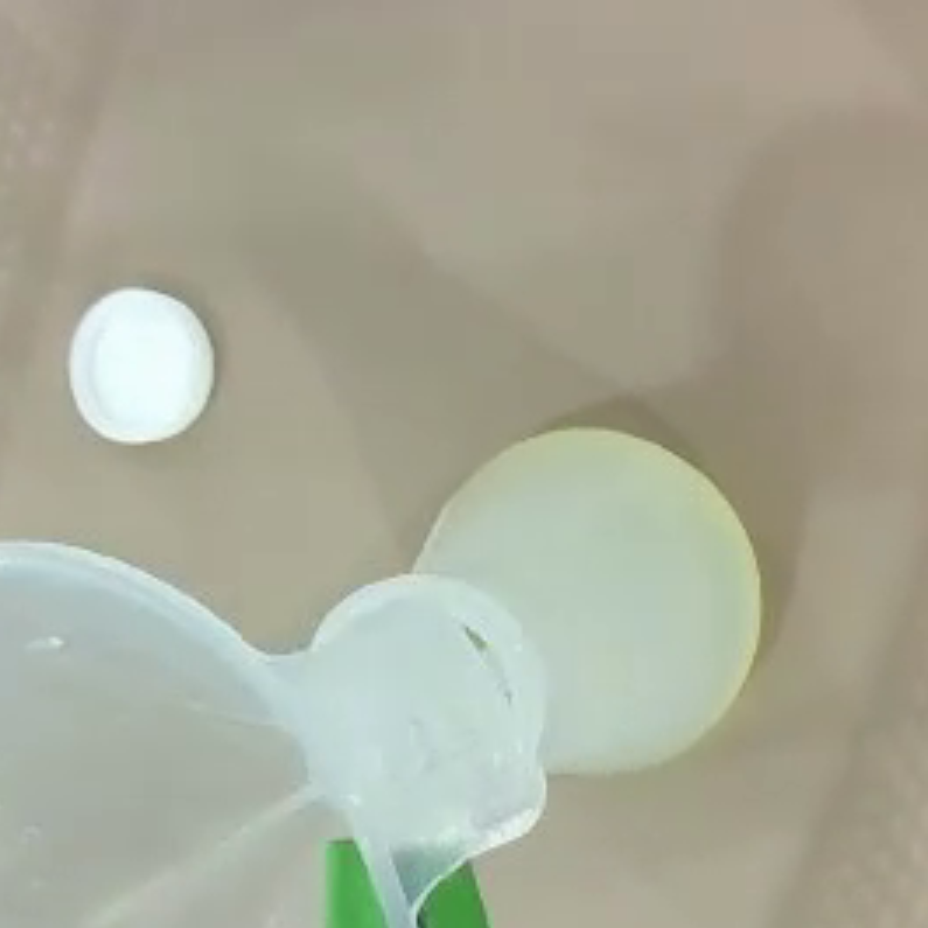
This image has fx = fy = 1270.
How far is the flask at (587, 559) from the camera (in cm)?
38.7
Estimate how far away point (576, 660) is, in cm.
38.6
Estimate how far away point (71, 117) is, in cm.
44.1
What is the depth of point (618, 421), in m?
0.382
